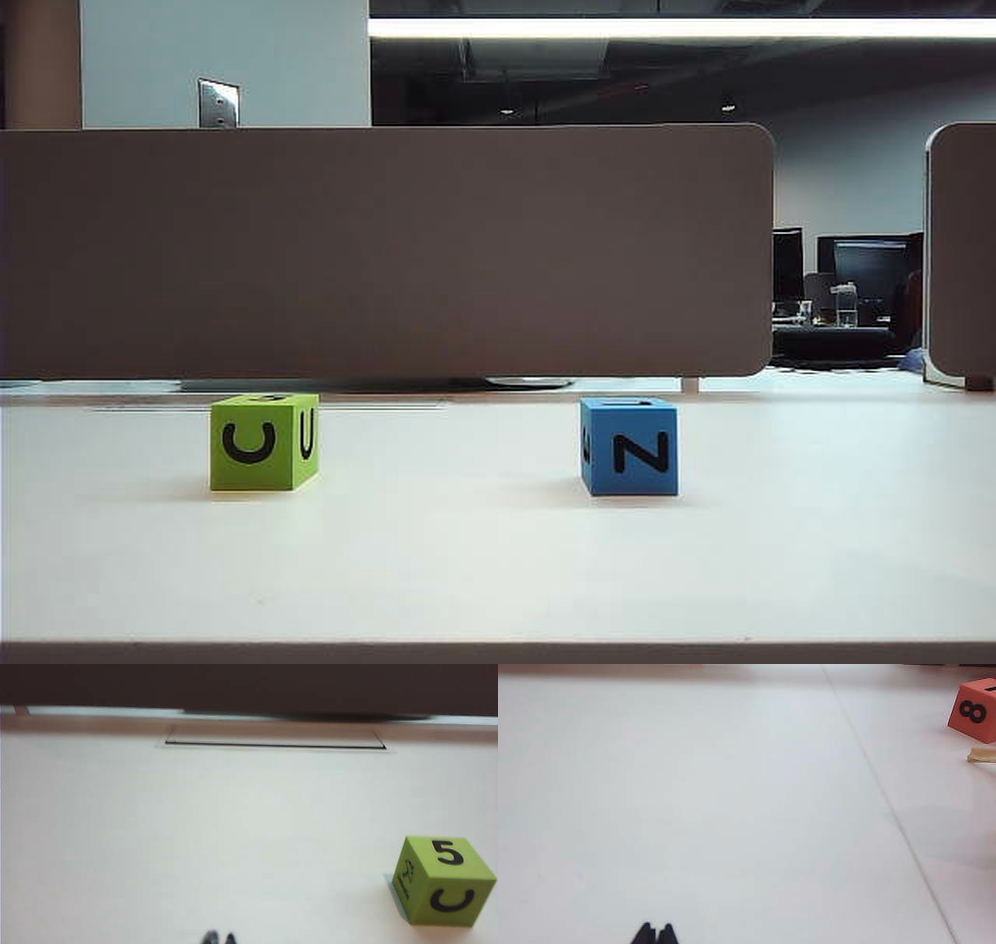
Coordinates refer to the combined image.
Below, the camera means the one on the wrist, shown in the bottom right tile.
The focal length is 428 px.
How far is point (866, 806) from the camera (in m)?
0.37
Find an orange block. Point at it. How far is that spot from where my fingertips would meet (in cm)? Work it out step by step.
Where the fingertips would meet: pixel (659, 942), depth: about 9.6 cm
Orange block: pixel (973, 709), depth: about 47.2 cm
Forward = object depth - fingertip depth = 47.2 - 9.6 = 37.6 cm
Right of the fingertips: about 30.8 cm
Down from the fingertips: about -11.0 cm
Straight-line distance = sqrt(forward^2 + right^2 + down^2) = sqrt(37.6^2 + 30.8^2 + (-11.0)^2) = 49.8 cm
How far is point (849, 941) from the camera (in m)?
0.26
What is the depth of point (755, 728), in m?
0.49
